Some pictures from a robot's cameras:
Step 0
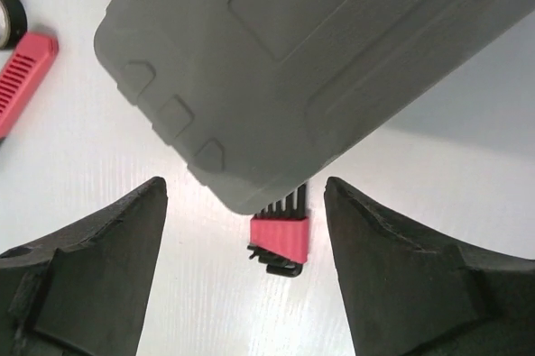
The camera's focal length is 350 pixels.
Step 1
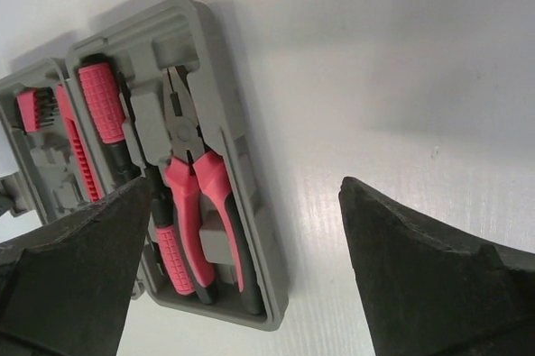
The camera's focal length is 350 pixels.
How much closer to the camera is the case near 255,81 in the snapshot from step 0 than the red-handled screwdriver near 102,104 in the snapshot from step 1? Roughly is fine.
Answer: 9 cm
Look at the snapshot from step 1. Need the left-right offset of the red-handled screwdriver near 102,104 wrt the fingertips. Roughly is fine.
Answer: Left by 9 cm
